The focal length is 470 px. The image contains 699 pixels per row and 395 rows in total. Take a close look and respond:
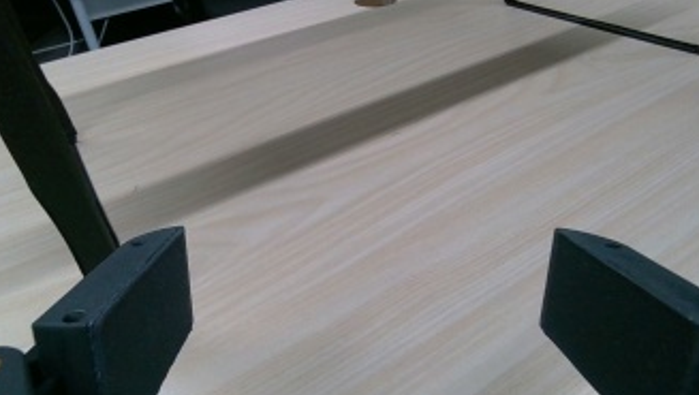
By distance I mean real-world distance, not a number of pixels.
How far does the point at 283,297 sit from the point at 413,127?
8.41 inches

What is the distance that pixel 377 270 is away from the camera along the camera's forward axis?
27.4cm

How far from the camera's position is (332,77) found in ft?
1.66

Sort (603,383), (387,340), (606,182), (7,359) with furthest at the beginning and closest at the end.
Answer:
1. (606,182)
2. (387,340)
3. (603,383)
4. (7,359)

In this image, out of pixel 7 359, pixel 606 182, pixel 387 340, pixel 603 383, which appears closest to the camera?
pixel 7 359

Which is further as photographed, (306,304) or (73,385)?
(306,304)

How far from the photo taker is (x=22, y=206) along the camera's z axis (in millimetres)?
336

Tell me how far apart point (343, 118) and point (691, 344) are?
0.38m

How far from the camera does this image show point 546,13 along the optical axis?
0.64 m

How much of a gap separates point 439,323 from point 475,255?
5.7 cm

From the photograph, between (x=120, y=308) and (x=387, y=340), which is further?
(x=387, y=340)

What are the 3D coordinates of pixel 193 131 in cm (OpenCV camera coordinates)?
(-14.3, -6.0, 42.0)

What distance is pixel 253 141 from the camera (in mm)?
399

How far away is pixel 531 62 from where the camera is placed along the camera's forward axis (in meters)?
0.52

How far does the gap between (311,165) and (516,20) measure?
0.41 metres

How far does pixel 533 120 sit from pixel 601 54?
18.5 centimetres

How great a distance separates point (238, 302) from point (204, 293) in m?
0.02

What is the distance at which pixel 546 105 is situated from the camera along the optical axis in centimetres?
43.2

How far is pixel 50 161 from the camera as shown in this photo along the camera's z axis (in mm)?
167

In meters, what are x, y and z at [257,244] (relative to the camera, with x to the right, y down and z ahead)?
(-0.059, 0.030, 0.295)

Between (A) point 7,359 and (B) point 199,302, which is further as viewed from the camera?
(B) point 199,302

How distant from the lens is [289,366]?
8.85 inches

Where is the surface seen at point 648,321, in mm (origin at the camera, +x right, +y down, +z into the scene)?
(49, 21, 78)
